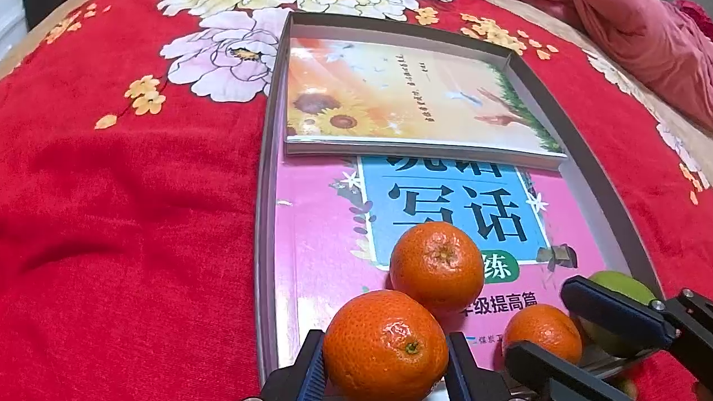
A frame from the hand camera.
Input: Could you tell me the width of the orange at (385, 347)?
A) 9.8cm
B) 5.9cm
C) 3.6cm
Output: C
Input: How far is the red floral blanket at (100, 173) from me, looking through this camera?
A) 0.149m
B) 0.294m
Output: A
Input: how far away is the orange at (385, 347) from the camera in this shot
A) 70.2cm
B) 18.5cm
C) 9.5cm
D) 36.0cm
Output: C
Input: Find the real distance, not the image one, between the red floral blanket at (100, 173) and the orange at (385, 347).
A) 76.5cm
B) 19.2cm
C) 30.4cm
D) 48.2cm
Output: B
